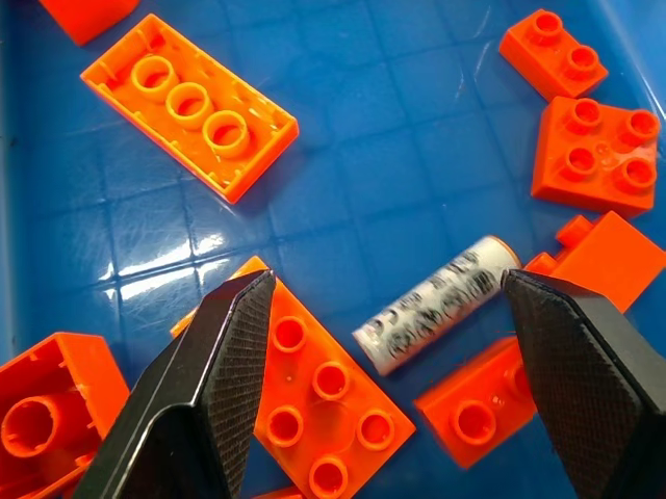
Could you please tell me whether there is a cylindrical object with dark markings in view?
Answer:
Yes, there is.
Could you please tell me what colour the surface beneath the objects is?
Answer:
The surface is blue.
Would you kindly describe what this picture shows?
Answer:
Two dark gripper fingers reach over a blue surface with scattered orange-red toy bricks and a white cylinder with dark markings.
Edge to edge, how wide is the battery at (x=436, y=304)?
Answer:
Just about 1.4 centimeters.
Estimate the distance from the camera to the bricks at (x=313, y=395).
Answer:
About 10.6 centimeters from the camera.
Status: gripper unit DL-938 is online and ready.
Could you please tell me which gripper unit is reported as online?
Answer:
The gripper unit reported as online is DL-938.
